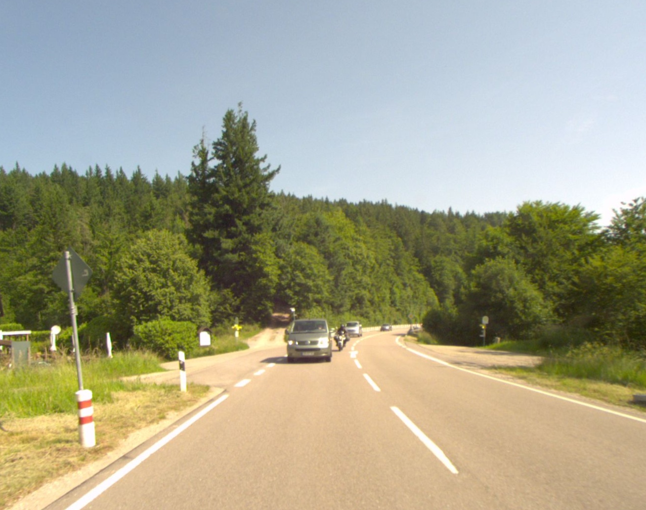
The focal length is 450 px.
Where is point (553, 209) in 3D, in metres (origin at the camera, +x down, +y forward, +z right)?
(-4.92, 55.83, 26.94)

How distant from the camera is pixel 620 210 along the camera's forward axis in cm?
5122

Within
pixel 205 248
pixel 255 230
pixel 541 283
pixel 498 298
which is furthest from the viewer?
pixel 205 248

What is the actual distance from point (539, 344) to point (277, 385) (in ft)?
84.2

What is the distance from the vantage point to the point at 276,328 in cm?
5509

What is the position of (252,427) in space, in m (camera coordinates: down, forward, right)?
(2.89, 7.18, -1.18)

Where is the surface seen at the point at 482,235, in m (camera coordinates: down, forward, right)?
(-2.21, 62.39, 21.14)

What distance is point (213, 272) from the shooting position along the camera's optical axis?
224ft

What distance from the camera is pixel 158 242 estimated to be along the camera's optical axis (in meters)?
44.7

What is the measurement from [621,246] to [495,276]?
11706 millimetres

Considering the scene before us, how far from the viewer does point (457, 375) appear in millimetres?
14218

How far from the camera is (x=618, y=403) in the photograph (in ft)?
28.3

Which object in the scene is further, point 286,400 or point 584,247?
point 584,247

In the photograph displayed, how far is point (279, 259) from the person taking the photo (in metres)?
57.8

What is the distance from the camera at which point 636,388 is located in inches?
403

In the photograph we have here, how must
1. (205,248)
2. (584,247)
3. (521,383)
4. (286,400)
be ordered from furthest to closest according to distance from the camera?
(205,248) > (584,247) > (521,383) > (286,400)

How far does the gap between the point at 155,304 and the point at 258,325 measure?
1584 cm

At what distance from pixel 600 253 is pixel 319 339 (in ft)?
154

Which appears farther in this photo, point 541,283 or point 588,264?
point 541,283

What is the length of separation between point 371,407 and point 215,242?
63.1 metres

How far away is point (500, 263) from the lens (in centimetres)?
4437

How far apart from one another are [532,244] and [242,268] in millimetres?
33838
